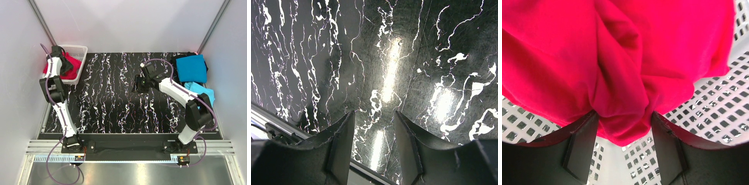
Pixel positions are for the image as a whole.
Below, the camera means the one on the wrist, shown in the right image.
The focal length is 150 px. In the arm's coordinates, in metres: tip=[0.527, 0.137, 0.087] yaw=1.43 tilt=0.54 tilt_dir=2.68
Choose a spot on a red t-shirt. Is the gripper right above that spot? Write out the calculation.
Red t-shirt: at (618, 57)
Where the gripper would land: (624, 113)
Gap right in the picture ≈ -0.008 m
Gap up in the picture ≈ 0.056 m
Picture right, in the arm's axes = (cos(yaw), sin(yaw)) = (cos(1.43), sin(1.43)) = (0.140, 0.990)
Picture up, in the arm's axes = (-sin(yaw), cos(yaw)) = (-0.990, 0.140)
Move = gap right × picture right + gap up × picture up = -0.008 × (0.140, 0.990) + 0.056 × (-0.990, 0.140) = (-0.057, 0.000) m
New position = tip + move = (0.527, 0.137) + (-0.057, 0.000) = (0.470, 0.137) m
Length of the move = √((-0.057)² + 0.000²) = 0.057 m
Lined up (within 0.02 m)? 0.057 ≥ 0.02, so no
